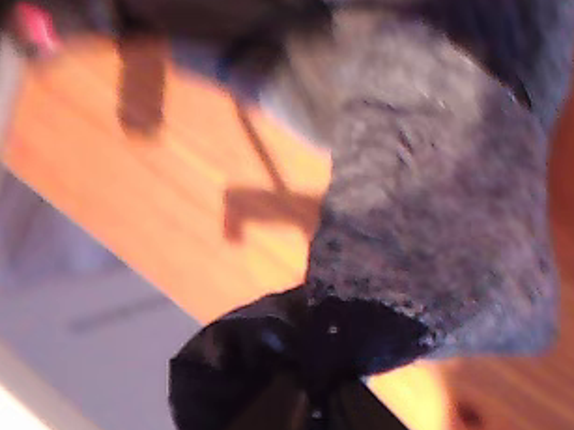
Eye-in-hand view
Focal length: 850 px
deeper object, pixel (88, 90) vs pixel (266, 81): pixel (88, 90)
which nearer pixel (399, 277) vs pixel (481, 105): pixel (399, 277)
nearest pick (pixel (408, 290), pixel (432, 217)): pixel (408, 290)
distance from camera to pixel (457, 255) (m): 0.15
